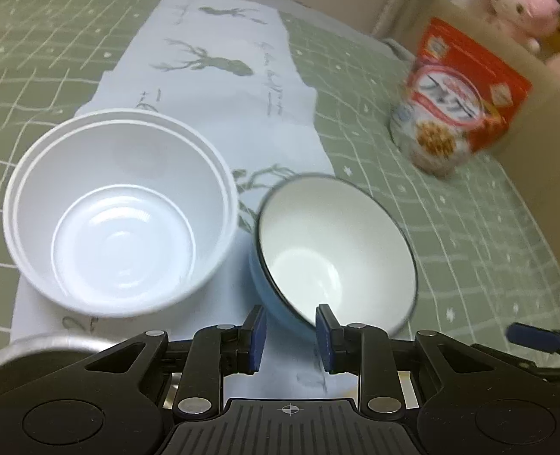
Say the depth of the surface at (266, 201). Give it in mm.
Approx. 222 mm.
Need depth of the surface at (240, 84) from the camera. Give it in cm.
Approx. 43.6 cm.
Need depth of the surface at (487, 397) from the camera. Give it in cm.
Approx. 5.3 cm.
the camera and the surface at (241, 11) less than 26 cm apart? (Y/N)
N.
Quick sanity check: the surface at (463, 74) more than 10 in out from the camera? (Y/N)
Y.
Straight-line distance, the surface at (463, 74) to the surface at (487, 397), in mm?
Approx. 555 mm.
